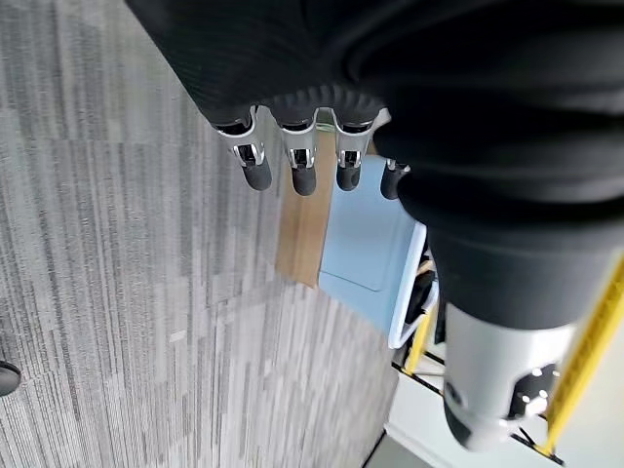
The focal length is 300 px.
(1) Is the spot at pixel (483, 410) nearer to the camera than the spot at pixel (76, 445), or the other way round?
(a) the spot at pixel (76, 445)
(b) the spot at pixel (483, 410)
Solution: (b)
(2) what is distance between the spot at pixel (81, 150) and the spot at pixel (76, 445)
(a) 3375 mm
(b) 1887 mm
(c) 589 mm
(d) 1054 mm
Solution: (c)
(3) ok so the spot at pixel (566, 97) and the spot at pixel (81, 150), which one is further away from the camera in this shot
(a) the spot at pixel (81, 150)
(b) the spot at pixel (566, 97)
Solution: (a)
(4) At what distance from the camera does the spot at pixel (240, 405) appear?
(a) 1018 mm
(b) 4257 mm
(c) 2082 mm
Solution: (a)
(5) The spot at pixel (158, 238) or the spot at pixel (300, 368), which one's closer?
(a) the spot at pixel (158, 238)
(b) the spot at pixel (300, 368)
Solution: (a)
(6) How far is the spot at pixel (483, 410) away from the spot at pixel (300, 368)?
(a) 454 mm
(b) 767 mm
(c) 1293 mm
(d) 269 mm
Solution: (c)
